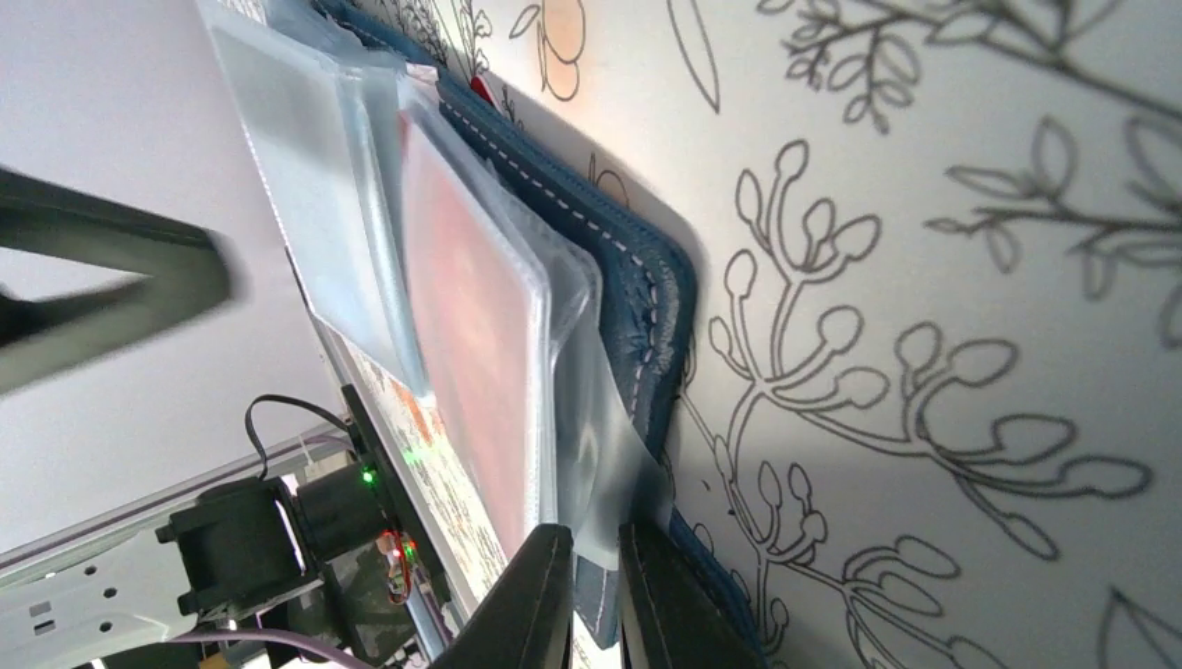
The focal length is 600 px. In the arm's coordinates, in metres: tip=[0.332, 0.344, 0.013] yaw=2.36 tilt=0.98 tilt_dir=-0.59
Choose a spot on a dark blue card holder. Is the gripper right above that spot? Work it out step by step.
Dark blue card holder: pixel (650, 286)
Going straight down, the gripper lands at: (606, 551)
Gap right in the picture: about 0.005 m
Gap up in the picture: about 0.050 m
Picture right, in the arm's axes = (cos(yaw), sin(yaw)) = (cos(2.36), sin(2.36)) = (-0.710, 0.704)
Picture up, in the arm's axes = (-sin(yaw), cos(yaw)) = (-0.704, -0.710)
Move = gap right * picture right + gap up * picture up = 0.005 * (-0.710, 0.704) + 0.050 * (-0.704, -0.710) = (-0.039, -0.032) m
New position = tip + move = (0.332, 0.344) + (-0.039, -0.032) = (0.293, 0.312) m
Length of the move = sqrt((-0.039)^2 + (-0.032)^2) = 0.050 m
Lined up (within 0.02 m)? 0.050 >= 0.02, so no
